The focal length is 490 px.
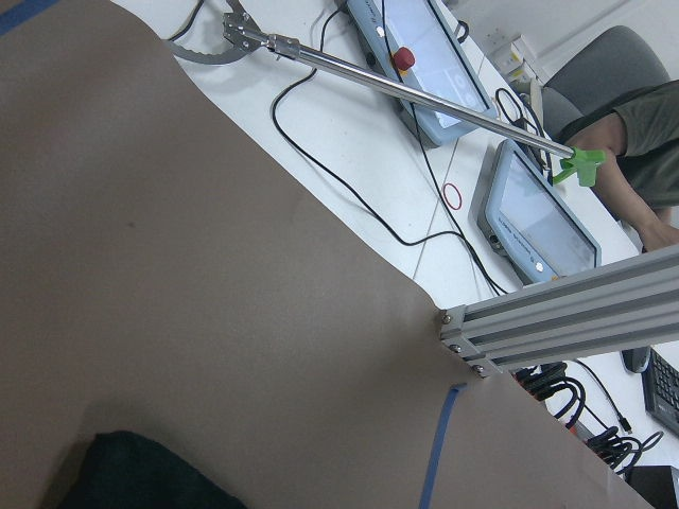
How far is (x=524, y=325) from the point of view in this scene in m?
0.373

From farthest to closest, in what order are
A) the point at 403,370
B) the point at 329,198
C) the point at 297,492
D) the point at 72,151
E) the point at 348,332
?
the point at 329,198 > the point at 403,370 > the point at 348,332 > the point at 297,492 > the point at 72,151

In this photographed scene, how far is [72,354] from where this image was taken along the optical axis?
0.804 ft

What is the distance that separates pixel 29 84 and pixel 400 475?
0.343m

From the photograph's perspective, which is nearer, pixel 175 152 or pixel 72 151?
pixel 72 151

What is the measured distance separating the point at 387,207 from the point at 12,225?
43.1 centimetres

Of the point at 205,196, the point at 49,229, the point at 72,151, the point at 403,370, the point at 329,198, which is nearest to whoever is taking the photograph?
the point at 49,229

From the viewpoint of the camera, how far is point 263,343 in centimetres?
31.7

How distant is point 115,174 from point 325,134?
325 millimetres

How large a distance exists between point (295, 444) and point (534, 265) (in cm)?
55.0

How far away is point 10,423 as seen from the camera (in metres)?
0.220

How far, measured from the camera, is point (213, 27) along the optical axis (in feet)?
1.690

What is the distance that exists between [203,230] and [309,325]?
97mm

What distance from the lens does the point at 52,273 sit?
0.251 meters

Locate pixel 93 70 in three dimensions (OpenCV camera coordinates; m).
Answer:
(-0.150, -0.114, 0.299)

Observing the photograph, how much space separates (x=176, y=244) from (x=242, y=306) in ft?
0.184

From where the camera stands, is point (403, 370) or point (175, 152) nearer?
point (175, 152)

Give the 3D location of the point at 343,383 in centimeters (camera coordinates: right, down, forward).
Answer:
(0.2, 8.9, 34.8)

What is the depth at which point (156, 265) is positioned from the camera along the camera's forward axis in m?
0.287

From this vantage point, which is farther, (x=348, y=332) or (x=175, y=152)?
(x=348, y=332)

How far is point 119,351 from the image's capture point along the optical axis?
25.9 centimetres

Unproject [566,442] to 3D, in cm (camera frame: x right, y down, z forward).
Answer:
(23.4, 19.2, 51.0)

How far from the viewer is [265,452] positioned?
0.967 feet
